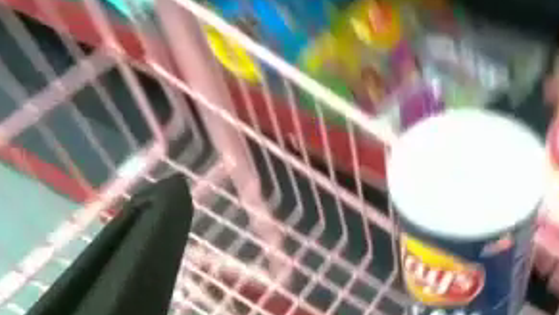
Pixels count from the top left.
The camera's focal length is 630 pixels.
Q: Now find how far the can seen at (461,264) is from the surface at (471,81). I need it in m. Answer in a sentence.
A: The segment joining the surface at (471,81) and the can seen at (461,264) has a length of 0.475 metres.
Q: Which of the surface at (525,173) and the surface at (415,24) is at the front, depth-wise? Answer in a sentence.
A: In this photo, of the surface at (525,173) and the surface at (415,24), the one closer to the camera is the surface at (525,173).
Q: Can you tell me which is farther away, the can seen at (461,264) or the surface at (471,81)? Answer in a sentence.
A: Between the can seen at (461,264) and the surface at (471,81), the greater distance from the camera belongs to the surface at (471,81).
